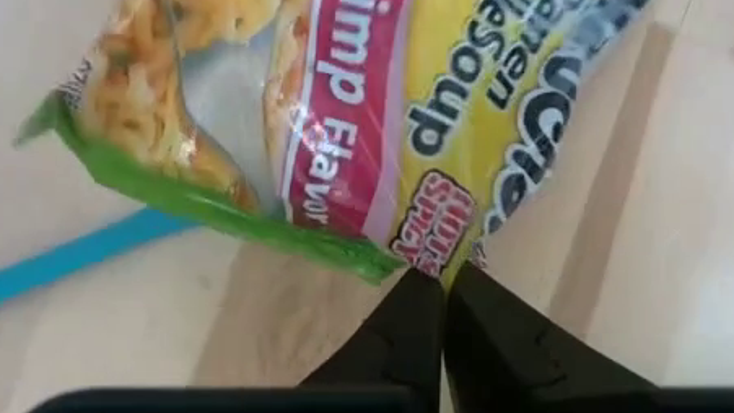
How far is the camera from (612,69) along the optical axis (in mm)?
151

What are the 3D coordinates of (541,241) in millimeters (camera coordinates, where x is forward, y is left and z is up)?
(153, -52, -10)

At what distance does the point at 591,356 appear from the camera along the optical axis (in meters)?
0.064

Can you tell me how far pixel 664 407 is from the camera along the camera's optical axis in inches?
1.35

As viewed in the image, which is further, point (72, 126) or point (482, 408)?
point (72, 126)

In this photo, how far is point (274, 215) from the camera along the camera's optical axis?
0.328 ft

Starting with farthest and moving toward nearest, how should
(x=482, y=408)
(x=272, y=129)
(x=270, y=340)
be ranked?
(x=270, y=340) → (x=272, y=129) → (x=482, y=408)

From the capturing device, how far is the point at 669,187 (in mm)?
155

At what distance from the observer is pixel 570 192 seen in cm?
15.3

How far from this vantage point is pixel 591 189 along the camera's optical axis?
0.503ft

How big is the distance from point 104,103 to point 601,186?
13.1 centimetres

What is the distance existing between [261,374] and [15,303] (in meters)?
0.068

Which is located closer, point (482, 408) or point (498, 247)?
point (482, 408)

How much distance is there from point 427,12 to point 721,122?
0.385 ft

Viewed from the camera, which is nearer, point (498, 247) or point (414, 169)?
point (414, 169)

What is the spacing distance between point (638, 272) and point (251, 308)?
0.115 meters

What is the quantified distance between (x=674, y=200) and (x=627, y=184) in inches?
0.64

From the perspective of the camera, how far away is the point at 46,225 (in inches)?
5.71

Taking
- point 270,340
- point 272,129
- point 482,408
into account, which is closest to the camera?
point 482,408

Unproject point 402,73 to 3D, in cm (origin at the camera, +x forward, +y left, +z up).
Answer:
(9.3, -0.6, 2.4)

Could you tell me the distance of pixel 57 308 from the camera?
146 mm

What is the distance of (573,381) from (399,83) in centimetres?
5.7

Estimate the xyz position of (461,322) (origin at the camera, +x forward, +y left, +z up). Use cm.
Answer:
(8.5, -1.5, -1.9)
